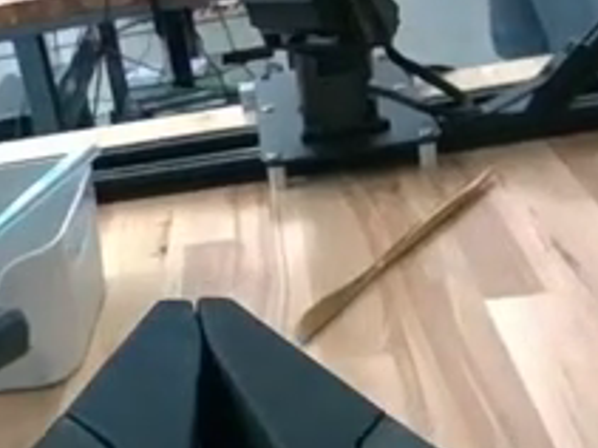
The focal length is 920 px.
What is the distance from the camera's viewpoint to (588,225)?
57.4cm

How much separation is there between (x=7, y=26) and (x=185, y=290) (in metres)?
1.287

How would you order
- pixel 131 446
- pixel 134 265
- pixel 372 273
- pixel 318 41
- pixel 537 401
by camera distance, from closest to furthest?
pixel 131 446, pixel 537 401, pixel 372 273, pixel 134 265, pixel 318 41

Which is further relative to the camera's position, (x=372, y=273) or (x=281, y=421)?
(x=372, y=273)

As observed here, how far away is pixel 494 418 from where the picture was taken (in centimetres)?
42.5

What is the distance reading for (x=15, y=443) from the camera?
17.35 inches

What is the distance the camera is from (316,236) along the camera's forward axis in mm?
605

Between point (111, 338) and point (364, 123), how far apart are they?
0.269 m

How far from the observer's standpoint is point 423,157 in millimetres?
677

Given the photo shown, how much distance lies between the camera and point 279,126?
2.365ft

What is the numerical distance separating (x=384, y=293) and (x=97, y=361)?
6.42 inches

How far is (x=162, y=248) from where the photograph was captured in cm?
61.5

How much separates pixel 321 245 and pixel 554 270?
0.136m

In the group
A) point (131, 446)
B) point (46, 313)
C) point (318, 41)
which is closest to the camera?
point (131, 446)

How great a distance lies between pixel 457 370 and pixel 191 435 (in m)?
0.401

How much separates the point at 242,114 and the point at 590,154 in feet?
0.933

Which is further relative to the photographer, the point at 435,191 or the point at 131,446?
the point at 435,191

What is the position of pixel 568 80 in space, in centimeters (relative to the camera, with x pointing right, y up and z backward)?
(18.4, 10.1, -68.7)

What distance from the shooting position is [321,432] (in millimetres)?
73

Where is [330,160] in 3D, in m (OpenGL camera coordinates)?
(0.019, 0.046, -0.677)

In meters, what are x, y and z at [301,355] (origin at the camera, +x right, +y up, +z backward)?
(0.000, -0.012, -0.090)

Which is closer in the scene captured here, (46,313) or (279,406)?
(279,406)

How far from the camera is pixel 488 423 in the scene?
424 millimetres
